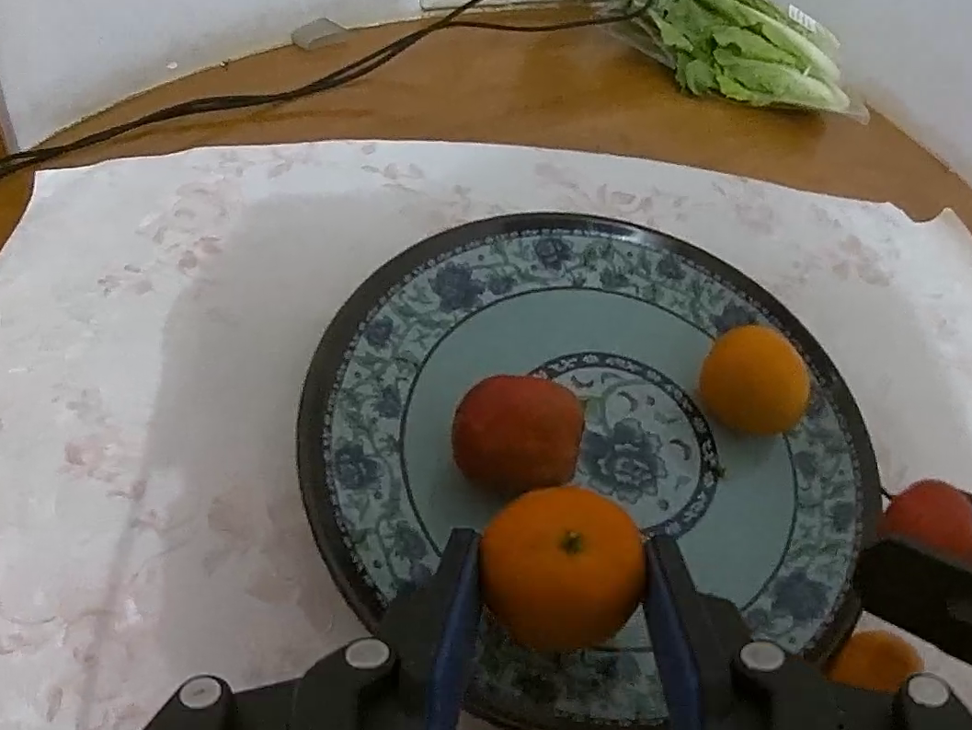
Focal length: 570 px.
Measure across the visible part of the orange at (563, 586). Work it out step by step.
Actual span ≈ 3.4 cm
Endpoints: (557, 487), (567, 650)
Span in pixels = √((567 - 557)² + (650 - 487)²) = 163 px
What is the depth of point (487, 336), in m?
0.18
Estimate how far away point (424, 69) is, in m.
0.31
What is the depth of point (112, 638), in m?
0.10
